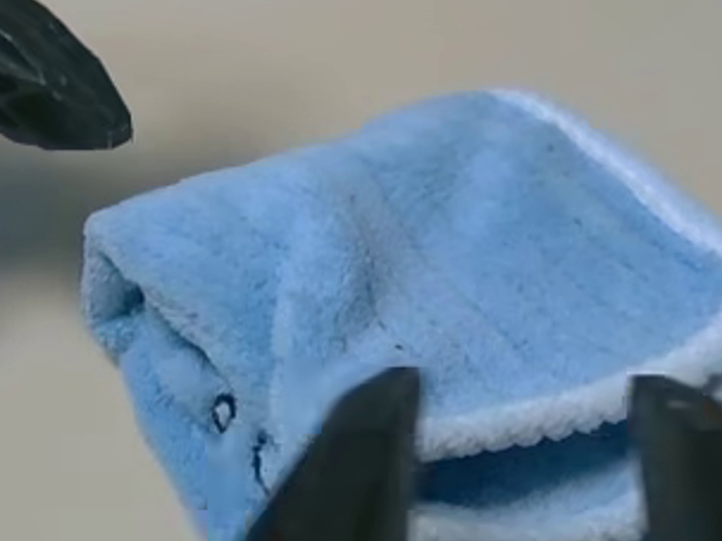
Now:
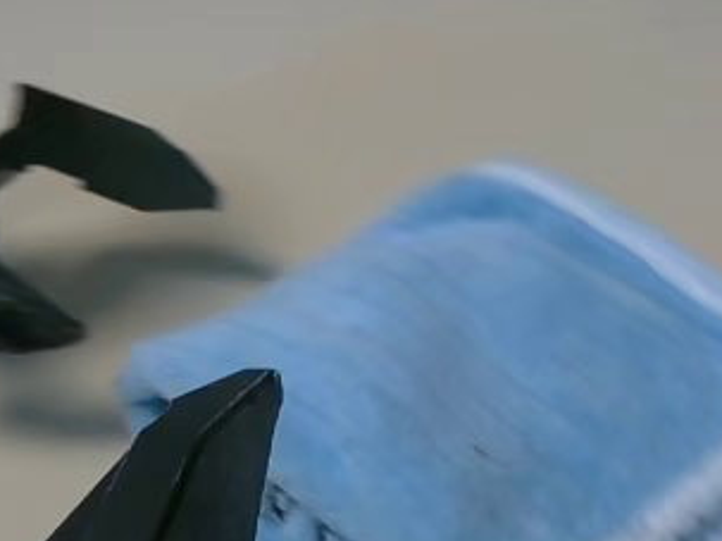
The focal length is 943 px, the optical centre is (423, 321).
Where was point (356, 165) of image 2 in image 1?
[364, 81]
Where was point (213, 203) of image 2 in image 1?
moved
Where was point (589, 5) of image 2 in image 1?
out of view
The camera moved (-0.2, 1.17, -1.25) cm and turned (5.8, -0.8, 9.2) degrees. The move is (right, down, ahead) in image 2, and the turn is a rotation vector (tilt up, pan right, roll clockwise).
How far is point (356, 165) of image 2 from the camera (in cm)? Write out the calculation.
Match in image 1: (364, 81)
Lens distortion: small
Without the rotation = (364, 81) rotated by (-5.8, 0.8, -9.2) degrees = (349, 191)
Shift in y = 191 - 165 = 26 px
Pixels from centre = 191 - 321 = -130 px
Depth = (focal length × move down - pixels from centre × move ahead) / shift = (943 × 1.17 - (-130) × (-1.25)) / 26 = (1103.31 - 162.5) / 26 = 940.81 / 26 = 36.2 cm
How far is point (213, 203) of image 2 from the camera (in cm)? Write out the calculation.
Match in image 1: it moved, so can't triangulate
Estimated depth ≈ 31.2 cm
